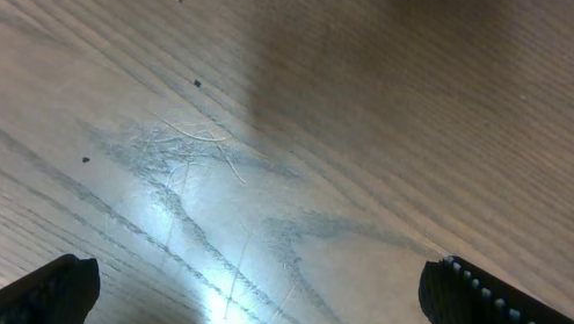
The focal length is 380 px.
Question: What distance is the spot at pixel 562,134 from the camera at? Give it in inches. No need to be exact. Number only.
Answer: 9

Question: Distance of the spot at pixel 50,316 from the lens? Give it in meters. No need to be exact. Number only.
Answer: 0.08

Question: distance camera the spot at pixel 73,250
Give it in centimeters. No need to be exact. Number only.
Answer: 22

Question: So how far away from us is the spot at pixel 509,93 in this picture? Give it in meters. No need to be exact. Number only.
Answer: 0.21

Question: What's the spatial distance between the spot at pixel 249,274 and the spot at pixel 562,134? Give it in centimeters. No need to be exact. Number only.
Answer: 19

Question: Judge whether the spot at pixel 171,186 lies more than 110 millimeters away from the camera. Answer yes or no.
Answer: Yes

